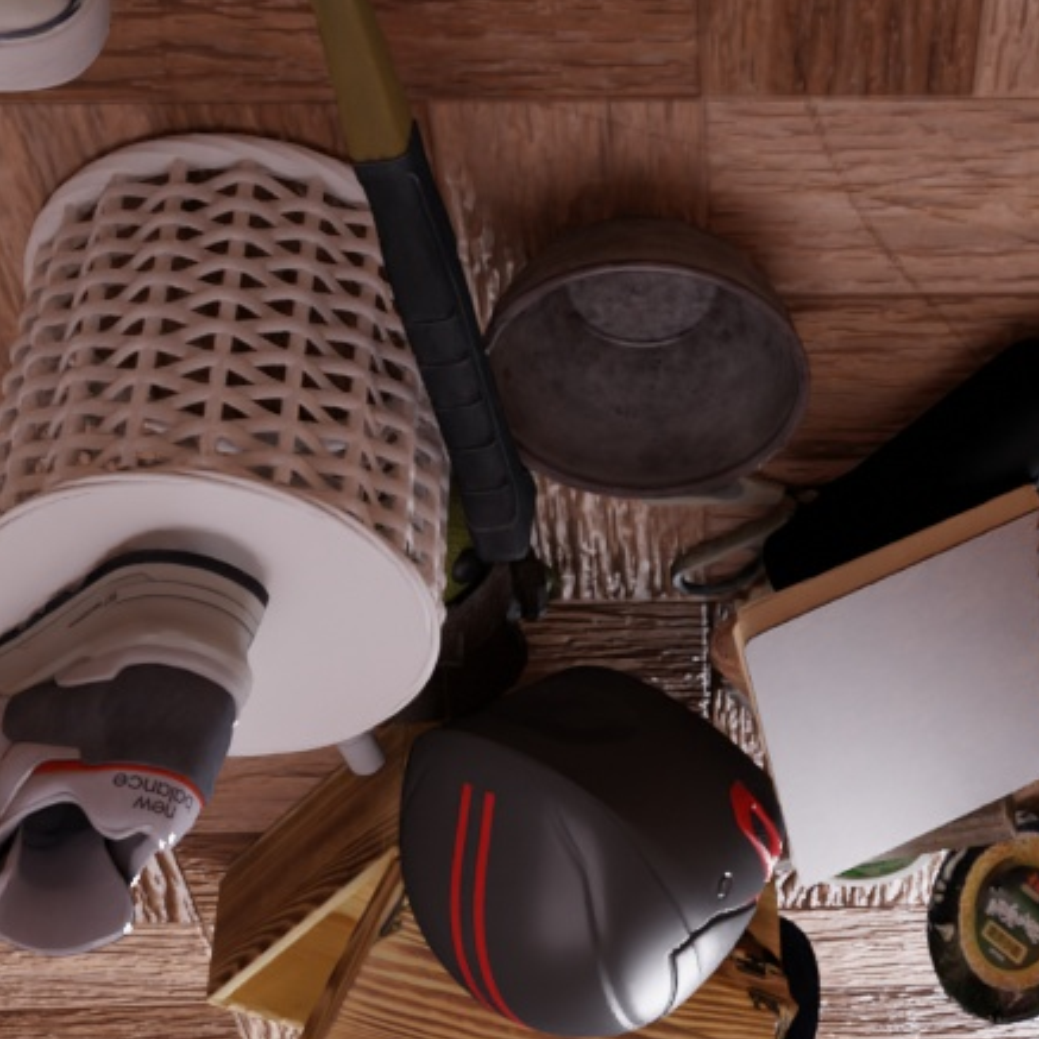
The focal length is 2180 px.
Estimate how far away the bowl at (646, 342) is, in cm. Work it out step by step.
Opposite edges: (488, 359), (806, 359)
Real size ≈ 13.9 cm
Size in the image = 806 - 488 = 318 px
Depth = focal length × real size / size in the image = 2180 × 13.9 / 318 = 95.3 cm
